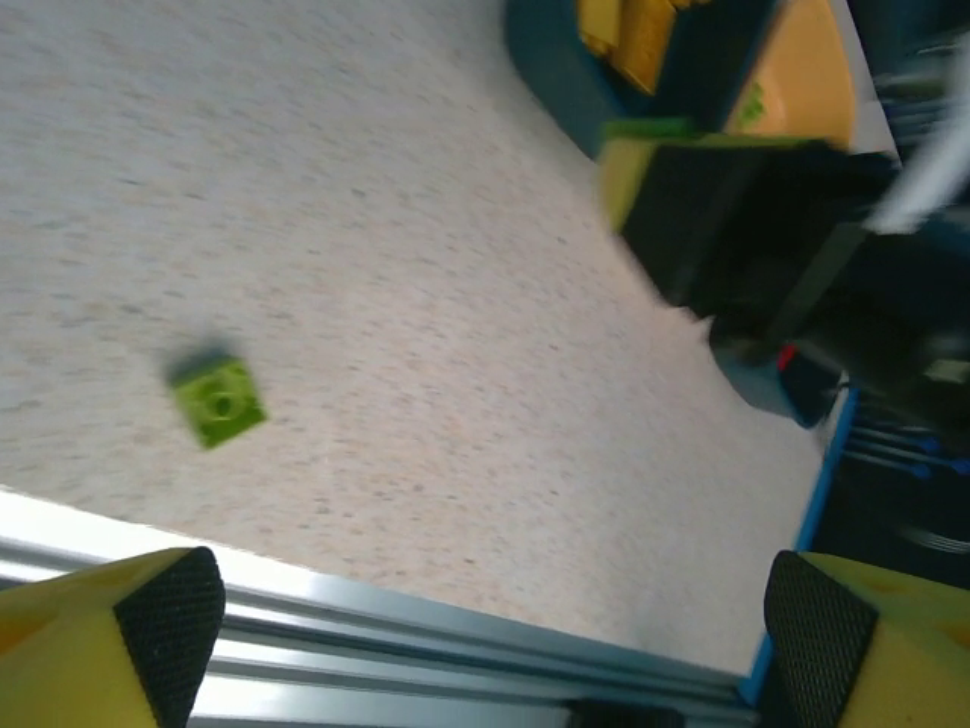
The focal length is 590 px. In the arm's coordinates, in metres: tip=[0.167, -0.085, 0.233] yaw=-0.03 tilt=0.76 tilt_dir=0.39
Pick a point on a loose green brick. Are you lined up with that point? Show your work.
Loose green brick: at (220, 398)
Going straight down, the gripper lands at: (167, 369)
Gap right in the image ≈ 0.016 m
Gap up in the image ≈ -0.012 m
Image right, in the arm's axes = (cos(yaw), sin(yaw)) = (cos(-0.03), sin(-0.03)) = (1.000, -0.030)
Image up, in the arm's axes = (-sin(yaw), cos(yaw)) = (0.030, 1.000)
Move = gap right × image right + gap up × image up = 0.016 × (1.000, -0.030) + (-0.012) × (0.030, 1.000) = (0.016, -0.012) m
New position = tip + move = (0.167, -0.085) + (0.016, -0.012) = (0.183, -0.097) m
Length of the move = √(0.016² + (-0.012)²) = 0.02000 m
Lined up (within 0.02 m)? 0.02000 ≥ 0.02, so no
